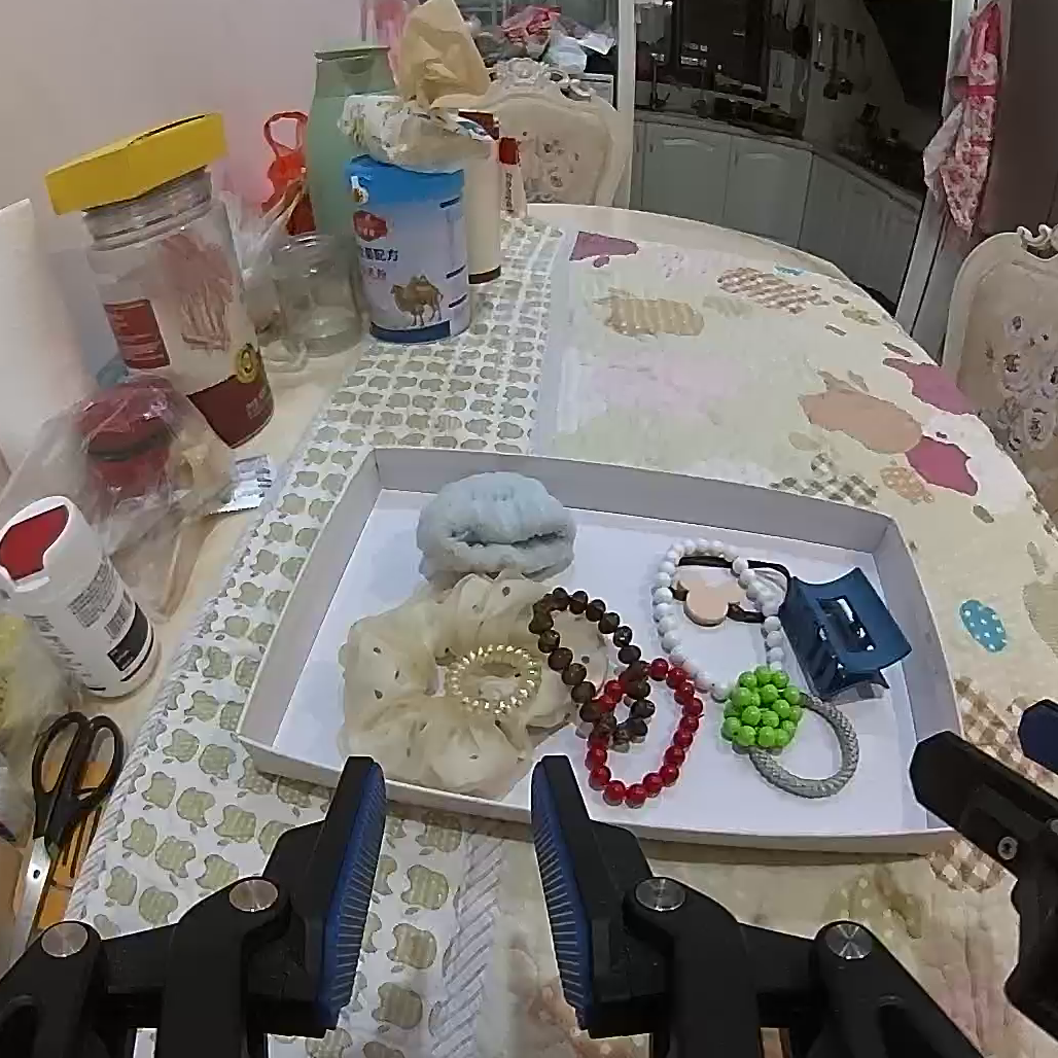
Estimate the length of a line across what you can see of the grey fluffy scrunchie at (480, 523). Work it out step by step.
Real size ≈ 8.5 cm
Edges: (415, 533), (572, 521)
Apparent size = sqrt((572 - 415)^2 + (533 - 521)^2) = 157 px
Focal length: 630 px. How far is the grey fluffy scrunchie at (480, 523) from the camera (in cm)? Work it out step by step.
Depth = focal length * real size / apparent size = 630 * 8.5 / 157 = 34.1 cm
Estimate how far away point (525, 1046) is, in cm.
20.3
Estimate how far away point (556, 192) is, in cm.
124.9
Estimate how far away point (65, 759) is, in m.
0.28
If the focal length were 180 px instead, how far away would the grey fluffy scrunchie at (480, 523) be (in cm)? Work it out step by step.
Depth = focal length * real size / apparent size = 180 * 8.5 / 157 = 9.7 cm
